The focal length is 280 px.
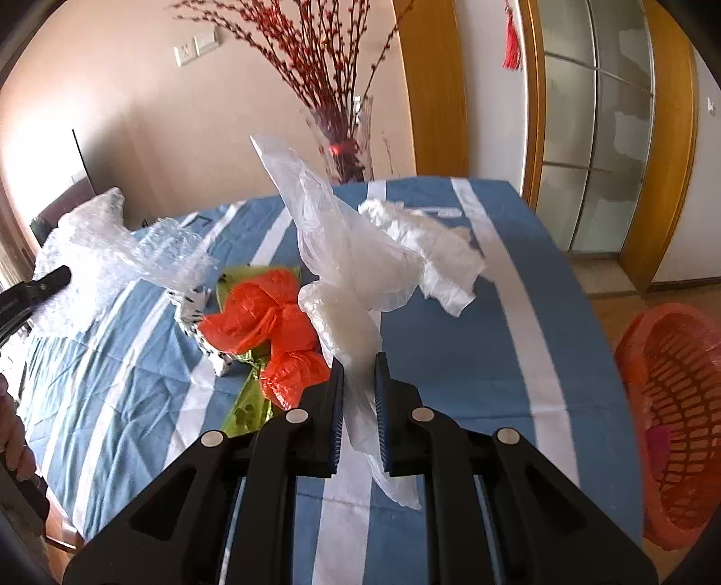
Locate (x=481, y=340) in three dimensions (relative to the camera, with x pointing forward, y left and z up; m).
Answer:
(0.195, -0.093, -0.036)

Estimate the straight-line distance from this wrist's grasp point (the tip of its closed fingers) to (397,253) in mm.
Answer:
61

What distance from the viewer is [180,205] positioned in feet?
3.038

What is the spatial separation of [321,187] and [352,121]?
1.306 ft

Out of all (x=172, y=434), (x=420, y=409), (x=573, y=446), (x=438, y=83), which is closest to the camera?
(x=420, y=409)

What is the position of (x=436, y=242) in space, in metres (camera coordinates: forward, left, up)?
(0.167, -0.048, 0.031)

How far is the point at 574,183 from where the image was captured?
951mm

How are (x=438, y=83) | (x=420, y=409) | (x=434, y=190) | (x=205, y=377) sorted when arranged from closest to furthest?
(x=420, y=409) → (x=205, y=377) → (x=434, y=190) → (x=438, y=83)

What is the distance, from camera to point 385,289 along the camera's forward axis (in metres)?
0.139

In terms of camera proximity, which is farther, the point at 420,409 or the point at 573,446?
the point at 573,446

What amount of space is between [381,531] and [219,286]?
0.800ft

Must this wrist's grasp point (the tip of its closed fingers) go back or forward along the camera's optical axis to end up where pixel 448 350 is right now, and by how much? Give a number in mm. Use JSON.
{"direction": "forward", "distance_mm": 65}

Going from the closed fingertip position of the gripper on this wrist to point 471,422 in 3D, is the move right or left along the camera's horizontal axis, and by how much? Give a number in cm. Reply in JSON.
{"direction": "right", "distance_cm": 7.0}

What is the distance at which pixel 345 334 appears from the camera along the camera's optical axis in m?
0.112

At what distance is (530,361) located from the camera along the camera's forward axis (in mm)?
173

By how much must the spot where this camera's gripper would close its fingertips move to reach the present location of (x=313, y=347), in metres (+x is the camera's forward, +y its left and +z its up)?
(0.054, 0.032, 0.000)

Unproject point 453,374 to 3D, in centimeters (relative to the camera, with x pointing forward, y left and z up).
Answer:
(18.0, -6.5, -5.7)

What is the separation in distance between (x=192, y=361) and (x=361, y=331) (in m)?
0.194

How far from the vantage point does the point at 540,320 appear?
19.6 centimetres

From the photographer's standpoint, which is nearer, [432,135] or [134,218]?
[432,135]

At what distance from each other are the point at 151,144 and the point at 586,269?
85.40 inches

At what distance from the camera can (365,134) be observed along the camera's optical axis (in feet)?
1.488

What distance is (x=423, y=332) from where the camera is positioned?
21.0 cm

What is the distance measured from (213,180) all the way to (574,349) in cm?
107.1

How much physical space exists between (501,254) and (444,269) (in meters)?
0.131

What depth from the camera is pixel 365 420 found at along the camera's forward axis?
11.1 centimetres
